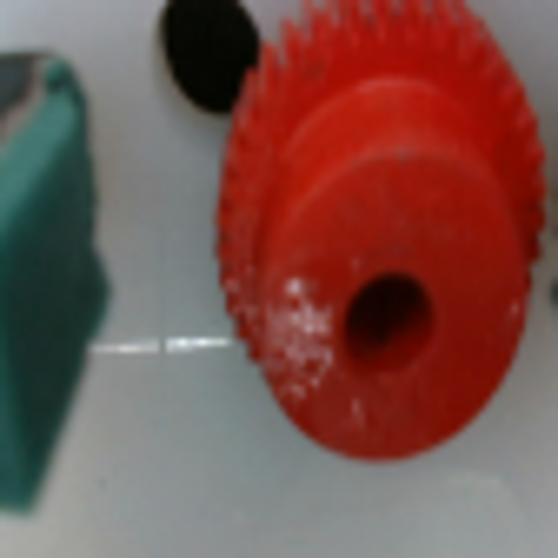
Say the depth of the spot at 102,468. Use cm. 37.1
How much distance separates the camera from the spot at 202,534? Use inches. 15.1
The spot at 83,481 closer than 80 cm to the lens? yep
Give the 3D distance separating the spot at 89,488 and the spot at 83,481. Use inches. 0.3
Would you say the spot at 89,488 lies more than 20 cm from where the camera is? yep
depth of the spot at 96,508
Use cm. 37.5
